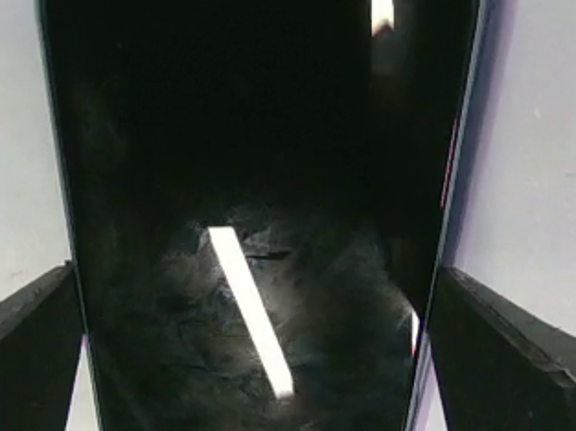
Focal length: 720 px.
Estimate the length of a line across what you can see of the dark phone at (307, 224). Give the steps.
True size ≈ 7.5 cm
Edge pixels: (68, 222), (445, 226)
Size in pixels = √((445 − 68)² + (226 − 222)²) = 377 px
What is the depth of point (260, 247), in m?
0.145
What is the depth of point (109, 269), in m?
0.148
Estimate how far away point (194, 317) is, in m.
0.153
